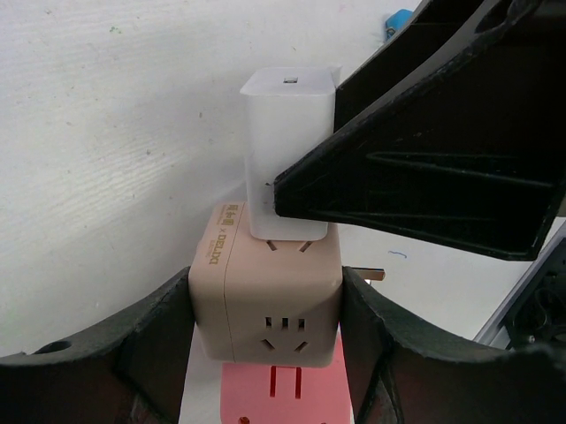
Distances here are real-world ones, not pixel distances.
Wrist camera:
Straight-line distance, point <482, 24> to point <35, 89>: 211 millimeters.
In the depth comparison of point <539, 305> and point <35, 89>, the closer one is point <35, 89>.
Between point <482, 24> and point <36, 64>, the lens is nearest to point <482, 24>.
